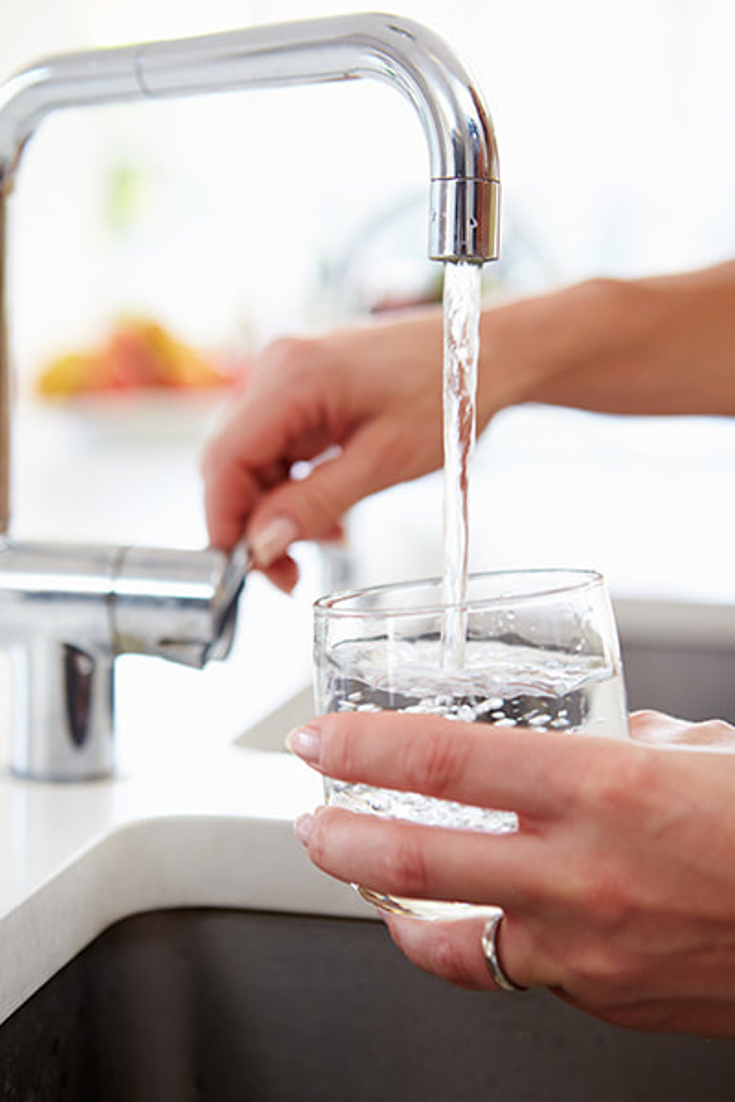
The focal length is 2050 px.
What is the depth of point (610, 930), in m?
0.543
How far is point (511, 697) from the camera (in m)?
0.573
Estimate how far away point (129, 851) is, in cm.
71.9
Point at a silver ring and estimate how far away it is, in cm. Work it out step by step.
Position in the image: (493, 955)
Opposite edges: (487, 922), (506, 990)
Apparent size = sqrt((506 - 487)^2 + (990 - 922)^2) = 71 px
Real size ≈ 2.0 cm
Distance from the camera = focal length * real size / apparent size = 2050 * 2.0 / 71 = 57.7 cm
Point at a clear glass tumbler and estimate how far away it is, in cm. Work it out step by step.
Position in the image: (469, 680)
Opposite edges: (326, 779), (609, 610)
Apparent size = sqrt((609 - 326)^2 + (779 - 610)^2) = 330 px
Real size ≈ 9.4 cm
Distance from the camera = focal length * real size / apparent size = 2050 * 9.4 / 330 = 58.4 cm
